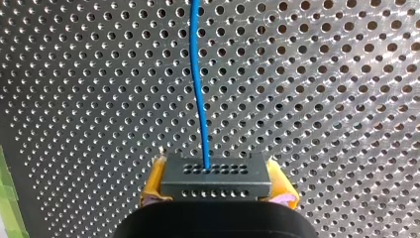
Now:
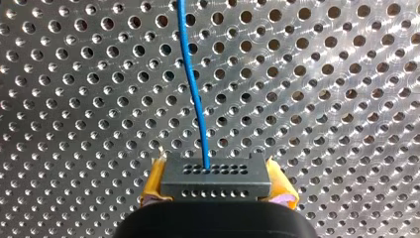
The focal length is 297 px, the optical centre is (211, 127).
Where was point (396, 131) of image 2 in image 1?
[397, 138]
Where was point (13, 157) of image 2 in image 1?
[109, 141]
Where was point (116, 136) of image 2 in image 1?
[182, 130]
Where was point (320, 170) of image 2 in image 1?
[336, 165]
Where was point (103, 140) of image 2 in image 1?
[173, 133]
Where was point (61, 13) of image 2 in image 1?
[155, 45]
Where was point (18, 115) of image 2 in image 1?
[117, 112]
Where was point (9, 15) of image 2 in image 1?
[120, 45]
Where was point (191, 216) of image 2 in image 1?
on the gripper
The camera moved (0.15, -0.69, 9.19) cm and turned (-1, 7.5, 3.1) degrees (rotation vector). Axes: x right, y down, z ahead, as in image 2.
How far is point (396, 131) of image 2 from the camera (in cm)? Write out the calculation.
In image 1: (397, 138)
Lens distortion: small
Without the rotation = (397, 138) rotated by (1, -7.5, -3.1) degrees = (347, 124)
Parallax in x = 347 - 396 = -49 px
Pixels from centre = 347 - 211 = 136 px
Depth = (focal length * move right - pixels from centre * move ahead) / parallax = (297 * 0.15 - 136 * 9.19) / (-49) = (44.55 - 1249.84) / (-49) = -1205.29 / (-49) = 24.6 cm
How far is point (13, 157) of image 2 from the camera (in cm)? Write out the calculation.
In image 1: (109, 141)
Lens distortion: small
Without the rotation = (109, 141) rotated by (1, -7.5, -3.1) degrees = (64, 143)
Parallax in x = 64 - 13 = 51 px
Pixels from centre = 64 - 211 = -147 px
Depth = (focal length * move right - pixels from centre * move ahead) / parallax = (297 * 0.15 - (-147) * 9.19) / 51 = (44.55 - (-1350.93)) / 51 = 1395.48 / 51 = 27.4 cm
